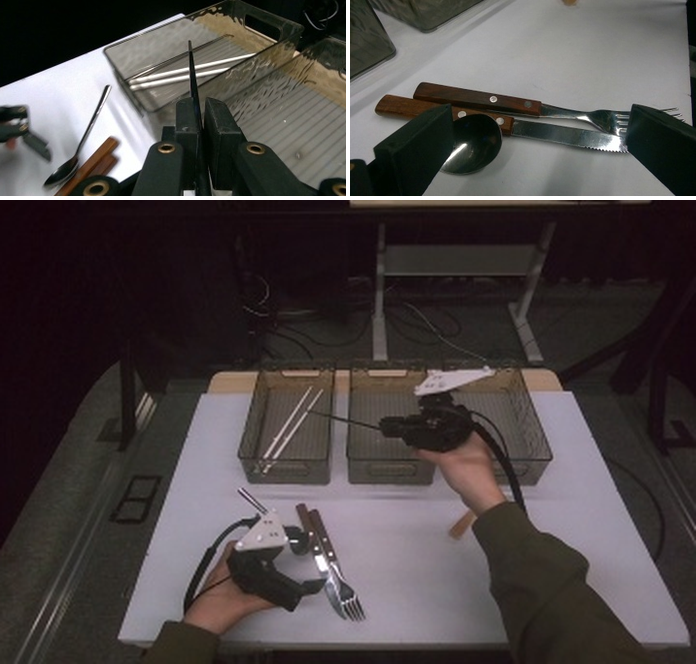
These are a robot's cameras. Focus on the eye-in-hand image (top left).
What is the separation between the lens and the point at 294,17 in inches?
48.40

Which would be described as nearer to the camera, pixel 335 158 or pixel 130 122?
pixel 335 158

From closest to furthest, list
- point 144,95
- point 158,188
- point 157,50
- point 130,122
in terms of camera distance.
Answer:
1. point 158,188
2. point 130,122
3. point 144,95
4. point 157,50

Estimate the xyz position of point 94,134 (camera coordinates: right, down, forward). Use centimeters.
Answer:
(-11.2, 5.3, 30.5)

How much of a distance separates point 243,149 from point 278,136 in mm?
232

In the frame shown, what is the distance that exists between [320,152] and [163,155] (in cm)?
26.1

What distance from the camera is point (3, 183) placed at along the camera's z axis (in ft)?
0.881

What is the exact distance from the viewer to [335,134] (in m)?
0.260

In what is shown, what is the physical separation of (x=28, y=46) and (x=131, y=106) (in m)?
0.417

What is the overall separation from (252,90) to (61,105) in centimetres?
29.9

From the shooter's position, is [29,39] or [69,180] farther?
[29,39]

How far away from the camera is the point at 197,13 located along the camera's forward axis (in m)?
0.366

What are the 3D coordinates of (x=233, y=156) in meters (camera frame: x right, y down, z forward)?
(0.021, 0.021, 0.074)

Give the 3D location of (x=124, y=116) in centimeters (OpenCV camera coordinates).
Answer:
(-7.4, 2.9, 32.0)

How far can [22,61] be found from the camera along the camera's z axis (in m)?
0.566

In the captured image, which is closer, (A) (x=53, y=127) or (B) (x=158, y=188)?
(B) (x=158, y=188)

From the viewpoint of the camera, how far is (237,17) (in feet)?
1.309

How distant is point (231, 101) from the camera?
233mm

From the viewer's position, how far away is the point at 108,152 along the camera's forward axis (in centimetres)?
27.0

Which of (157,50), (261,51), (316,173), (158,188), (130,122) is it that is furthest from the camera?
(157,50)

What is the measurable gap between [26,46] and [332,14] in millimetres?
1637

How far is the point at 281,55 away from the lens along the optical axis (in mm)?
306
